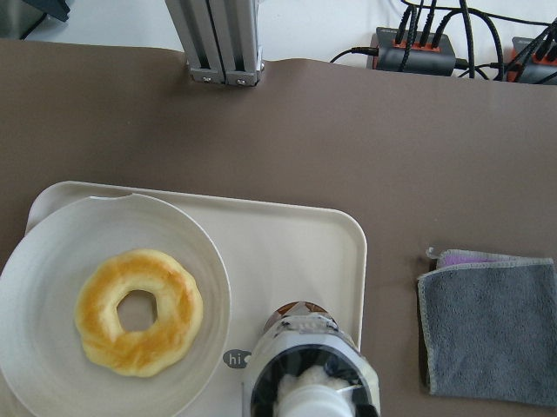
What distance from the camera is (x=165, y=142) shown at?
38.9 cm

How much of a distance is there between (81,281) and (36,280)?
38 mm

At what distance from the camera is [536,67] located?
0.475 meters

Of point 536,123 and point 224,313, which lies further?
point 536,123

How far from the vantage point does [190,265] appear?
362 millimetres

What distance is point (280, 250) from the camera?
1.220ft

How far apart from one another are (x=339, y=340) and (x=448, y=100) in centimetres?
29.5

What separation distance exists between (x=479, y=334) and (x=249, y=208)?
0.235m

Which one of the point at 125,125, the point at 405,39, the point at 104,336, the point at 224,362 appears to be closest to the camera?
the point at 104,336

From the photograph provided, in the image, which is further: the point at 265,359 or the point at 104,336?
the point at 104,336

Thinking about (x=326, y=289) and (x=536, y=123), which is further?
(x=536, y=123)

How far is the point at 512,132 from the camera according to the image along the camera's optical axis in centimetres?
39.5

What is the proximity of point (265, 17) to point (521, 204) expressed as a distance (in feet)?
1.224

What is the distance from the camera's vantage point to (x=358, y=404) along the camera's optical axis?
177 mm

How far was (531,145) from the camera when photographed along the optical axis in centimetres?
39.3

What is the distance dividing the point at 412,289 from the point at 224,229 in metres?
0.181

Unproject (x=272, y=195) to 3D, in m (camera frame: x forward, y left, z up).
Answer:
(0.382, 0.006, 0.011)

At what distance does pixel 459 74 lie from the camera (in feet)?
1.613

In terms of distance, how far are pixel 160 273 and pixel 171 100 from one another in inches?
6.76

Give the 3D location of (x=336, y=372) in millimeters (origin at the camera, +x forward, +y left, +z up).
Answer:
(186, -26, -76)

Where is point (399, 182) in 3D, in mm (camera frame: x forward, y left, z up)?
(385, -114, 23)

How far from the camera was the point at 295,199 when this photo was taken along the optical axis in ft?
1.251

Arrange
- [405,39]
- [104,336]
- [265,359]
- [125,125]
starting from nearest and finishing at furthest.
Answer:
[265,359], [104,336], [125,125], [405,39]
